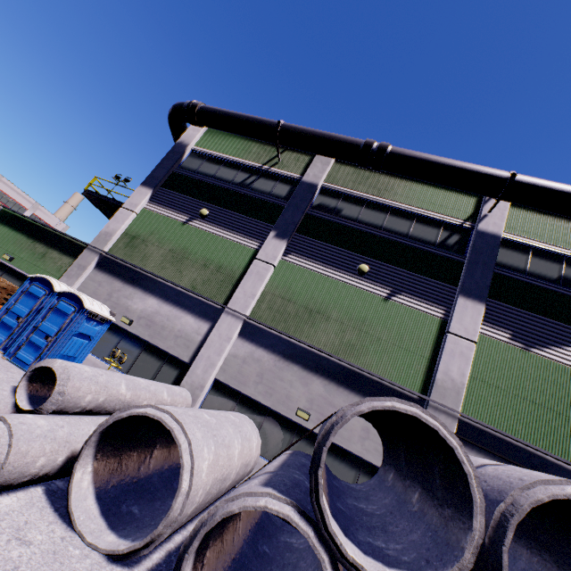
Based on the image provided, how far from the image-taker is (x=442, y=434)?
3639 mm

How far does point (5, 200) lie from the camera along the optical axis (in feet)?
186

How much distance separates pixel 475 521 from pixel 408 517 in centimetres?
185

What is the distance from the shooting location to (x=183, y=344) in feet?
37.3

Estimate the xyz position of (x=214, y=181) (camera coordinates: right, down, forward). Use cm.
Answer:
(-372, -546, 1498)

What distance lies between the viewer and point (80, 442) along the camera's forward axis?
518cm

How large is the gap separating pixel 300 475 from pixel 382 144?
1242cm

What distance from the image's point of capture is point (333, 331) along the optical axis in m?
10.9

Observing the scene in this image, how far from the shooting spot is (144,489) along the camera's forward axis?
5.98 meters

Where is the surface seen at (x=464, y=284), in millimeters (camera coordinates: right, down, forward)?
(6819, -51, 10883)

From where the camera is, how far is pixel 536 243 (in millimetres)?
11477

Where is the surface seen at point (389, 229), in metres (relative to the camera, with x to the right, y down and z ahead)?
(4.61, -2.47, 12.67)

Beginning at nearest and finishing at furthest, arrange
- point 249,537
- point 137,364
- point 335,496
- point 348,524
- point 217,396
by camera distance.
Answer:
point 348,524
point 335,496
point 249,537
point 217,396
point 137,364

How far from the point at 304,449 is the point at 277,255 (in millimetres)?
7396

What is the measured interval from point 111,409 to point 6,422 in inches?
90.7

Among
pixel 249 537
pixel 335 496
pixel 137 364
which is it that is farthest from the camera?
pixel 137 364

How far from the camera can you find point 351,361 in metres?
10.4

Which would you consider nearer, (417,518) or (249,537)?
(417,518)

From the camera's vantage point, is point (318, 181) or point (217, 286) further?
point (318, 181)

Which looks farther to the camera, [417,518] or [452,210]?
[452,210]

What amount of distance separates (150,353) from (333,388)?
7324 millimetres

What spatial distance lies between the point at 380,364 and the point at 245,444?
211 inches

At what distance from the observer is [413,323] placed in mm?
10688
